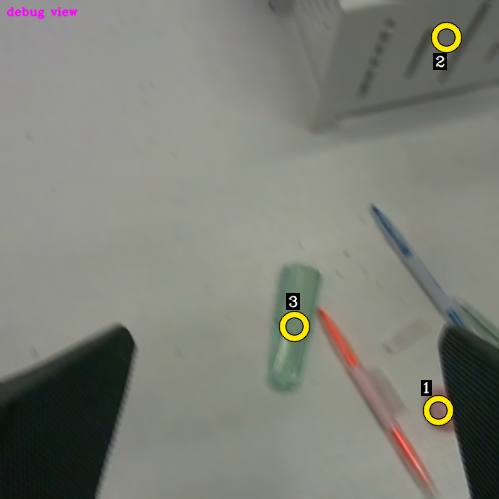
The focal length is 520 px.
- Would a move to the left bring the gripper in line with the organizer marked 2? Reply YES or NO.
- NO
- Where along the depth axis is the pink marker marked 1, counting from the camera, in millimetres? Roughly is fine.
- 346mm
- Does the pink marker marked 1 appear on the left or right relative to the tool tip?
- Right
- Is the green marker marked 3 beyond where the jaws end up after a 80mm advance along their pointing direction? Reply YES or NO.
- YES
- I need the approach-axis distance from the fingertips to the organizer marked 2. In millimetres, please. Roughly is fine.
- 244mm
